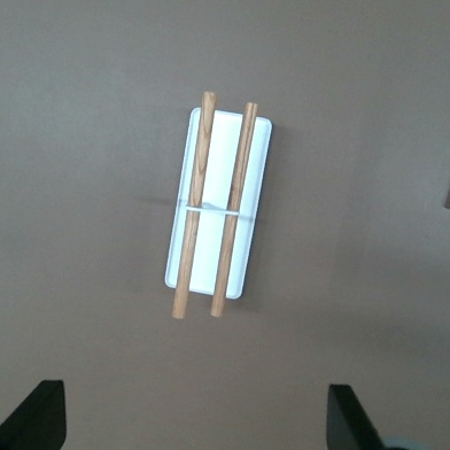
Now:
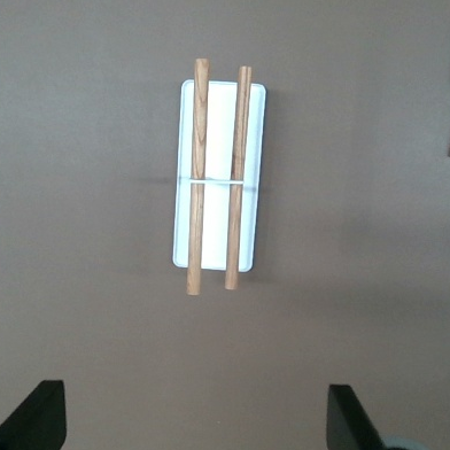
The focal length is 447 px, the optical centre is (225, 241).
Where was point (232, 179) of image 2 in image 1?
[228, 210]
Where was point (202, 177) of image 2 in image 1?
[198, 205]
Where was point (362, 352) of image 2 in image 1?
hidden
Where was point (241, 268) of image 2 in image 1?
[229, 295]
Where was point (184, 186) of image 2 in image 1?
[182, 210]
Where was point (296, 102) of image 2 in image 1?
[300, 140]
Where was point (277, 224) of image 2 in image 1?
[270, 255]
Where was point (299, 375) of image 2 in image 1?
[277, 407]
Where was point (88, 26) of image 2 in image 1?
[108, 47]
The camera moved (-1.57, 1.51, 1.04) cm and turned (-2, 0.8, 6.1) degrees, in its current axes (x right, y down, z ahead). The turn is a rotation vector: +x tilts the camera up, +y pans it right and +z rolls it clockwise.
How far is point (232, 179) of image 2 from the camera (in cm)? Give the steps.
Match in image 1: (228, 210)
Lens distortion: small
Corrected for the turn = (228, 210) rotated by (2, -0.8, -6.1) degrees = (218, 194)
Shift in y = 194 - 179 = 15 px
Pixels from centre = 194 - 241 = -47 px
Depth = (focal length * move down - pixels from centre * move ahead) / shift = (447 * 1.51 - (-47) * 1.04) / 15 = (674.97 - (-48.88)) / 15 = 723.85 / 15 = 48.3 cm
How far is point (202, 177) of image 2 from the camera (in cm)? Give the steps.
Match in image 1: (198, 205)
Lens distortion: small
Corrected for the turn = (198, 205) rotated by (2, -0.8, -6.1) degrees = (187, 193)
Shift in y = 193 - 177 = 16 px
Pixels from centre = 193 - 241 = -48 px
Depth = (focal length * move down - pixels from centre * move ahead) / shift = (447 * 1.51 - (-48) * 1.04) / 16 = (674.97 - (-49.92)) / 16 = 724.89 / 16 = 45.3 cm
